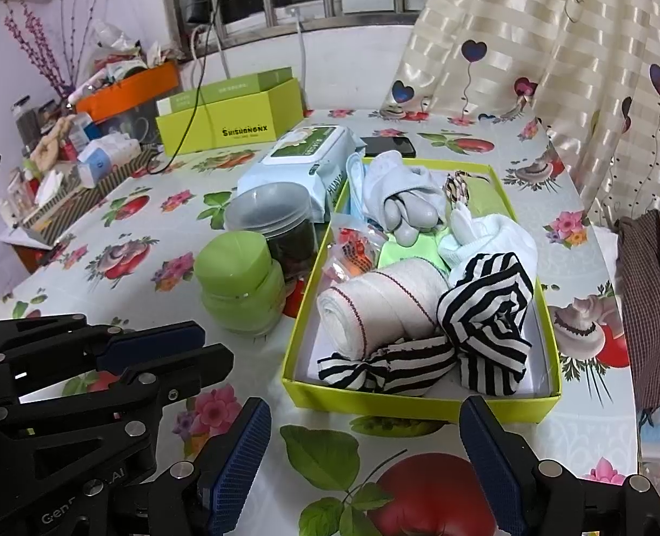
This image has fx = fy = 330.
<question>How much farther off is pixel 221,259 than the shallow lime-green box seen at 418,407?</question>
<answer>2.2 inches</answer>
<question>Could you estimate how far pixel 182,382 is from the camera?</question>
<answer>4.7 inches</answer>
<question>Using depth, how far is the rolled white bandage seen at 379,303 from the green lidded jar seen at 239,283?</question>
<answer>3.4 inches</answer>
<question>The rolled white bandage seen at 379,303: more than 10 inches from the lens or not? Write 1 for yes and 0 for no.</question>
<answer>0</answer>
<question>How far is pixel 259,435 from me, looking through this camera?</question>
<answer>3.8 inches</answer>
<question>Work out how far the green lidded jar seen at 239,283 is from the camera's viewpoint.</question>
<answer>7.9 inches</answer>
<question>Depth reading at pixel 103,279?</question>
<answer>13.0 inches</answer>
